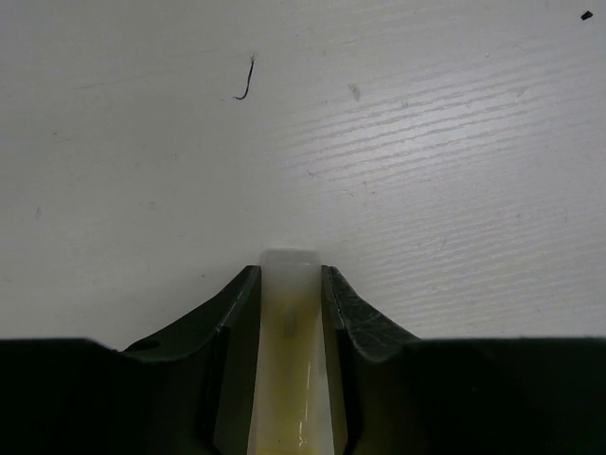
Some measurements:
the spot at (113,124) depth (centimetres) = 15
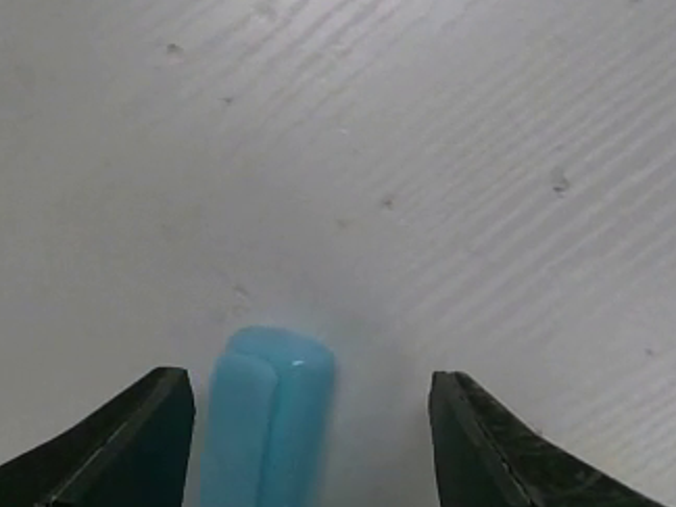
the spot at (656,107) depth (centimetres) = 16
